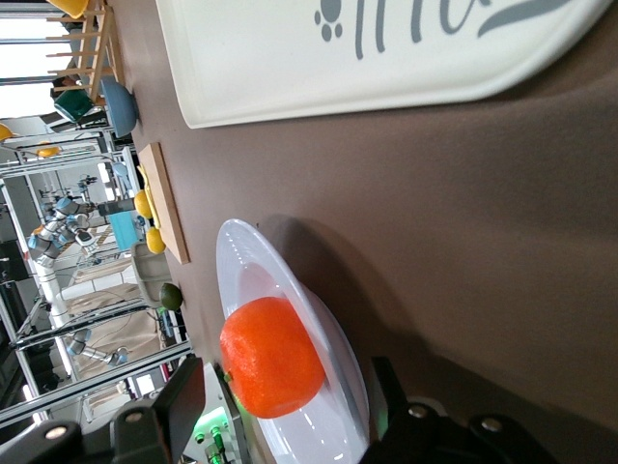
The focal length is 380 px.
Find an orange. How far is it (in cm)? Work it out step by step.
Position in the image: (270, 357)
Opposite edges: (244, 304), (293, 412)
Size in pixels = √((293 - 244)² + (412 - 304)²) = 119 px
True size ≈ 6.8 cm
Distance from the camera = focal length · true size / size in pixels = 380 · 6.8 / 119 = 21.7 cm
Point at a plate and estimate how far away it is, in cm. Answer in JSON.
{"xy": [245, 261], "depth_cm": 25.8}
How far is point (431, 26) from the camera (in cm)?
10.8
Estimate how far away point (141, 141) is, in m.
0.974
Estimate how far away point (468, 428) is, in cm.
10.5
